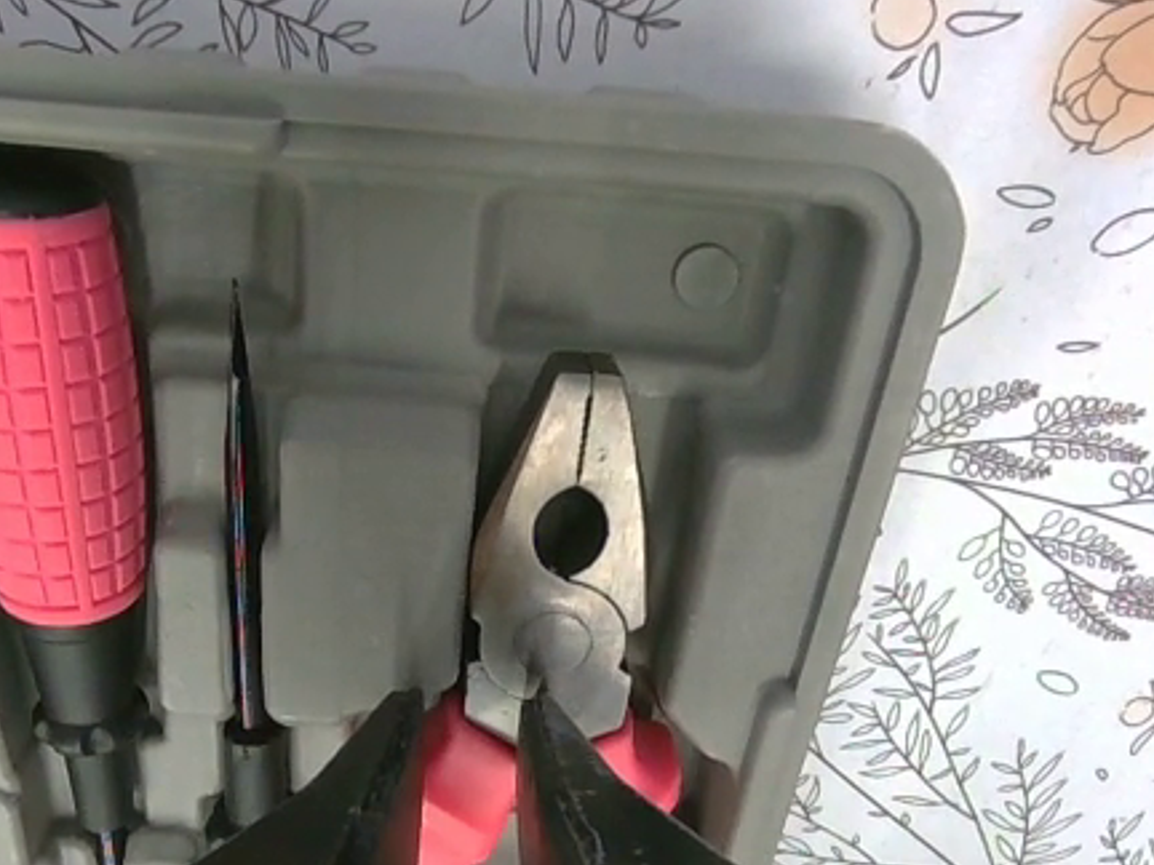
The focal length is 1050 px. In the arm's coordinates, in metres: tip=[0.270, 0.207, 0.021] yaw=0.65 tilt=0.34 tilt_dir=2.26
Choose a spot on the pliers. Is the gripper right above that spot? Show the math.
Pliers: at (556, 551)
Where the gripper would land: (469, 713)
Offset right in the picture ≈ 0.012 m
Offset up in the picture ≈ 0.025 m
Picture right, in the arm's axes = (cos(yaw), sin(yaw)) = (cos(0.65), sin(0.65)) = (0.796, 0.605)
Picture up, in the arm's axes = (-sin(yaw), cos(yaw)) = (-0.605, 0.796)
Move = offset right × picture right + offset up × picture up = 0.012 × (0.796, 0.605) + 0.025 × (-0.605, 0.796) = (-0.006, 0.027) m
New position = tip + move = (0.270, 0.207) + (-0.006, 0.027) = (0.264, 0.234) m
Length of the move = √((-0.006)² + 0.027²) = 0.028 m
Lined up (within 0.02 m)? 0.028 ≥ 0.02, so no
